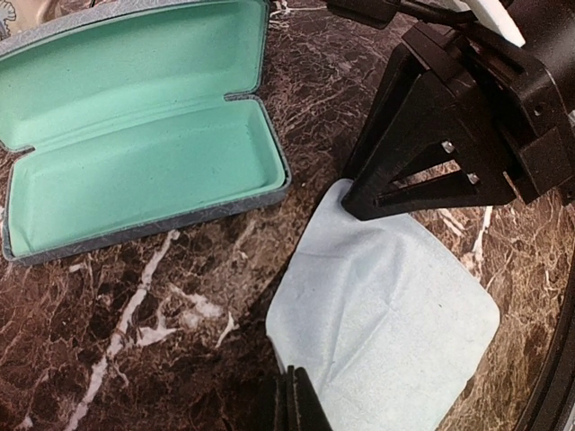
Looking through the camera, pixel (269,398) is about 0.072m away.
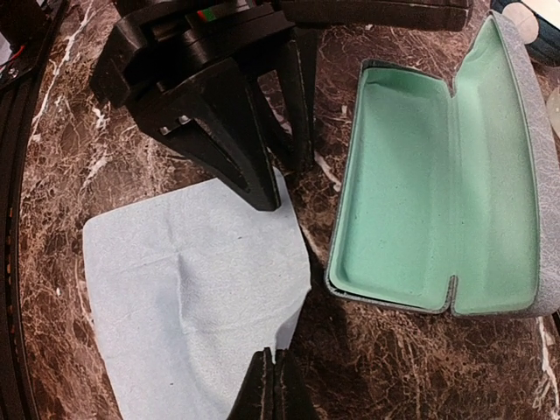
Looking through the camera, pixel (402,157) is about 0.172m away.
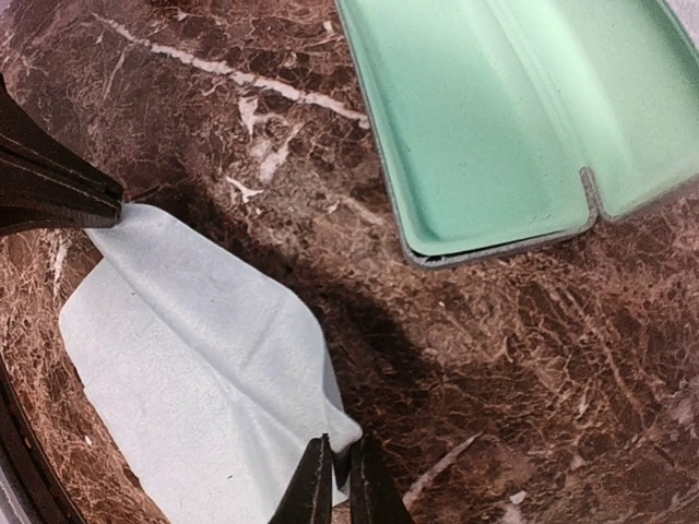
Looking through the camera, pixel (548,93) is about 0.109m away.
